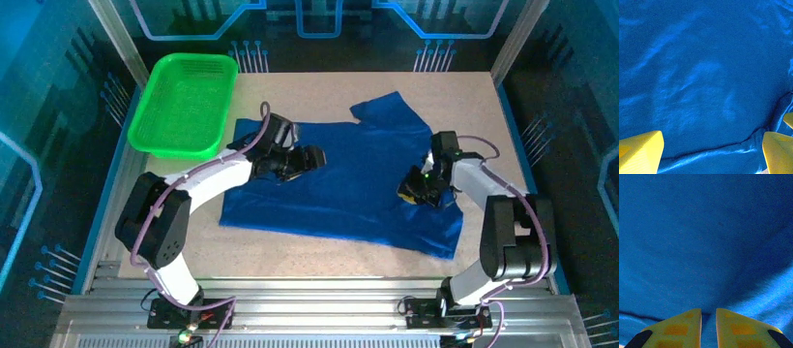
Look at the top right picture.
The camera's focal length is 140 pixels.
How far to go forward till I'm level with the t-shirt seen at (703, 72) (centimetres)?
11.9 centimetres.
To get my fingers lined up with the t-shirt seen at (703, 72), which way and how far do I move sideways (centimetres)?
1.4 centimetres to the left.
